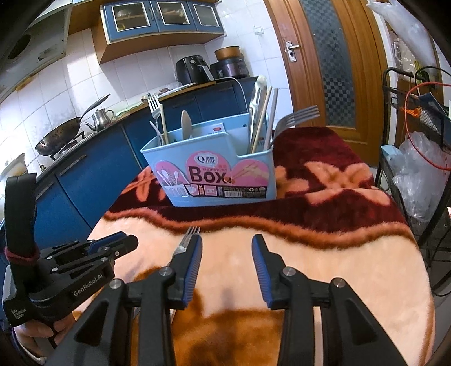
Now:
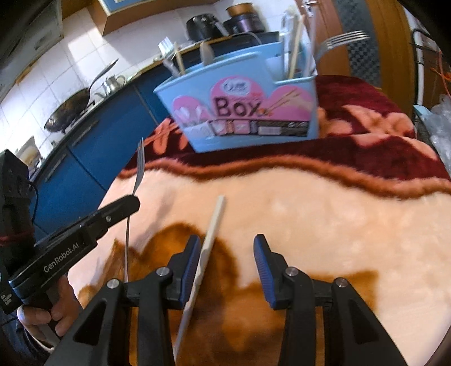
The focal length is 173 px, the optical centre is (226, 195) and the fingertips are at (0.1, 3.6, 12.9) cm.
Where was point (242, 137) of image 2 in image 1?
[211, 198]
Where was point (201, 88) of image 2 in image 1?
[179, 157]
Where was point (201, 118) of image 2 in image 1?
[177, 181]
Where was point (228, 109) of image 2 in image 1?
[199, 176]
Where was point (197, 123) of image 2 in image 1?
[175, 184]
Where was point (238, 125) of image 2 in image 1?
[208, 189]
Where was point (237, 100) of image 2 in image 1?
[207, 169]
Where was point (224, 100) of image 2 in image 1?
[197, 169]
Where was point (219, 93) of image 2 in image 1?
[193, 163]
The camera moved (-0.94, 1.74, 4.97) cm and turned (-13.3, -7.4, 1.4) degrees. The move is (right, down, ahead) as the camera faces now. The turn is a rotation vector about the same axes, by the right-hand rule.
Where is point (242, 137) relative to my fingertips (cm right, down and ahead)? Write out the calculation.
Same point in image 1: (211, 198)
Lens distortion: too large to triangulate
Depth ≈ 20.9 cm
Right of the camera ≈ 2.1 cm
Down from the camera ≈ -7.3 cm
Offset = (right, down, depth) − fingertips = (2.1, -7.3, 20.9) − (0.1, 3.6, 12.9) = (2.0, -10.9, 8.0) cm
Between the fingers? no
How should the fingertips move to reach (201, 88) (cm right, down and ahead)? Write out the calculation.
Same point in image 1: (179, 157)
Lens distortion: too large to triangulate
Depth ≈ 16.3 cm
Right of the camera ≈ -2.7 cm
Down from the camera ≈ -11.8 cm
Offset = (right, down, depth) − fingertips = (-2.7, -11.8, 16.3) − (0.1, 3.6, 12.9) = (-2.8, -15.4, 3.4) cm
Between the fingers? no
